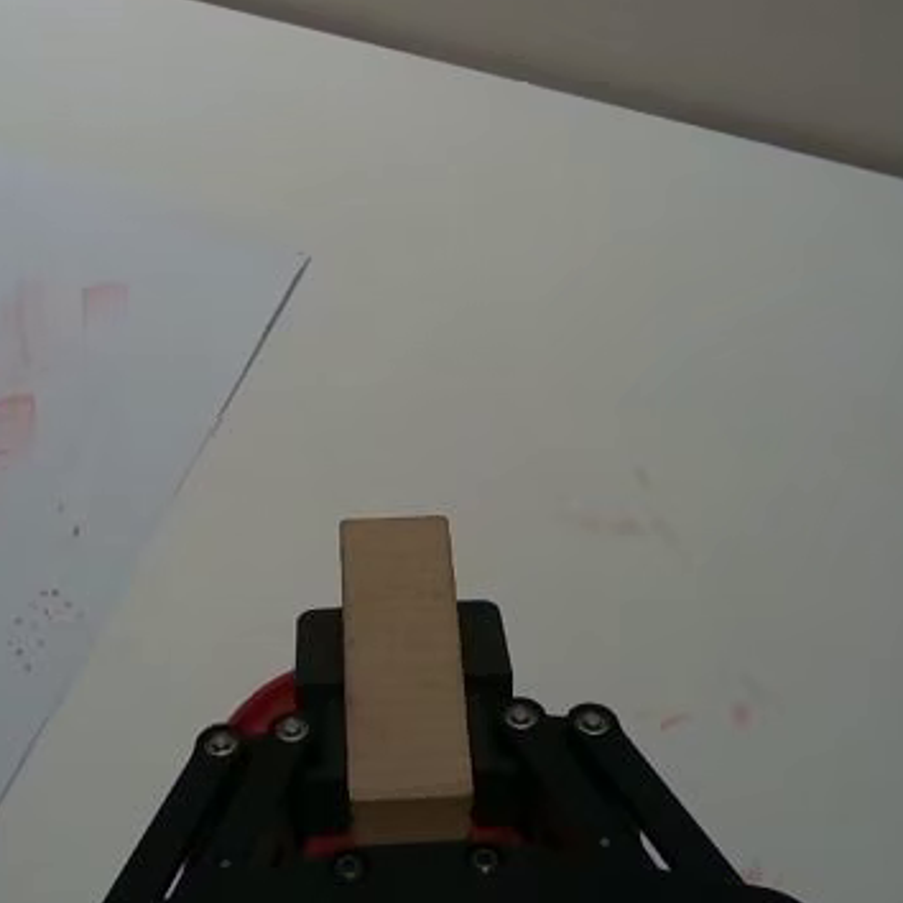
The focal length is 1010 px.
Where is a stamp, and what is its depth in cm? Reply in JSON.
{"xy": [401, 646], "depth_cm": 14.7}
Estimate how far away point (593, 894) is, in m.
0.104
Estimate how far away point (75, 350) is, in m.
0.274
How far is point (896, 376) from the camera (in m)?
0.296
